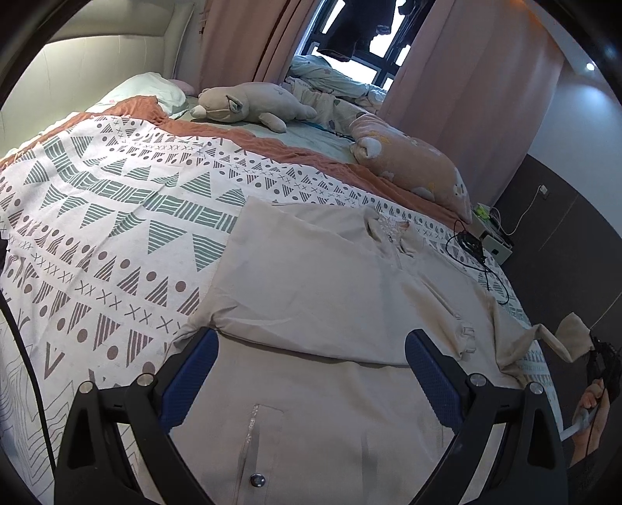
z offset pixel 290,67 from the bed seen at 117,202: 81.6 centimetres.
camera distance difference pixel 171,112 vs pixel 305,295: 38.6 centimetres.
true distance the bed seen at 117,202 to pixel 305,295: 37.0 centimetres.
